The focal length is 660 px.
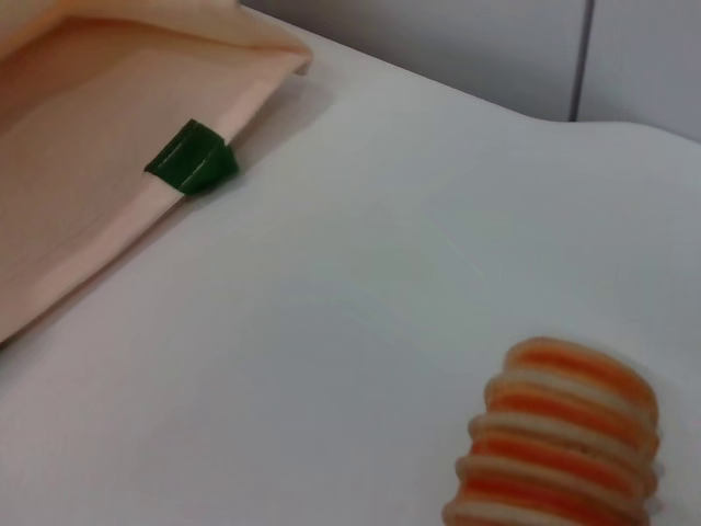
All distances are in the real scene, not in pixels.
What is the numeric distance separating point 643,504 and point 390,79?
273mm

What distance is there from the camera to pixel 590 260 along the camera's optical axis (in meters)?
0.296

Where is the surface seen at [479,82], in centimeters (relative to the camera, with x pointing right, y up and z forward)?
(7.4, 11.1, 40.5)

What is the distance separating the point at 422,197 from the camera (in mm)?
337

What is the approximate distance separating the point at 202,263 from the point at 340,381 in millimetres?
102

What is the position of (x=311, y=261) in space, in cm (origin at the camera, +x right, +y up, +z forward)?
(-2.3, 0.2, 32.3)

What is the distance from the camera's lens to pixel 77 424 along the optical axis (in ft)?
0.944

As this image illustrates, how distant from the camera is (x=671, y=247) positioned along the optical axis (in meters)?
0.293

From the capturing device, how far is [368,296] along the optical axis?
0.304 m

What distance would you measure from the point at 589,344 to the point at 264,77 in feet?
0.832

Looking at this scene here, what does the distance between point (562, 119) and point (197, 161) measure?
20.6 cm

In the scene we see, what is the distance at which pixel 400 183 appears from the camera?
0.346 meters

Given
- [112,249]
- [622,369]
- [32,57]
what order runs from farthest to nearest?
[32,57] → [112,249] → [622,369]

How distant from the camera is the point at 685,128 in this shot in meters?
0.332

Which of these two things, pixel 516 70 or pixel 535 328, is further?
pixel 516 70

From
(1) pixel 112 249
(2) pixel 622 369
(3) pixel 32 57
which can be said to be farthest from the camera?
(3) pixel 32 57

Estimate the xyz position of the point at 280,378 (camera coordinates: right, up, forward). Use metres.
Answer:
(-0.033, -0.049, 0.284)

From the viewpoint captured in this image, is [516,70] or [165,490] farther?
[516,70]

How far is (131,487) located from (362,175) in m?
0.186

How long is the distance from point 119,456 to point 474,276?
0.170 meters

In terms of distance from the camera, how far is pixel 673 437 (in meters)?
0.242

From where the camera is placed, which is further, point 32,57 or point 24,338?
point 32,57

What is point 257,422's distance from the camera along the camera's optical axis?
0.898 ft
